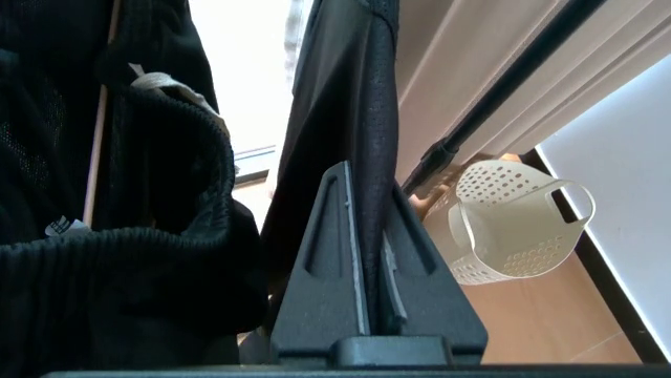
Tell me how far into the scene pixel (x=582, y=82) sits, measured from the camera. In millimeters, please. 820 mm.
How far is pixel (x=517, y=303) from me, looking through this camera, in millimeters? 1266 mm.
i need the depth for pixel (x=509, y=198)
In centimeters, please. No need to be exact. 125 cm.
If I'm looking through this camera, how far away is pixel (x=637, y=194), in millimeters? 1132 mm.
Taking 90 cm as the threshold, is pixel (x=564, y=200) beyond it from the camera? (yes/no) Yes.
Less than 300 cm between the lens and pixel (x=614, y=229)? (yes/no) Yes.
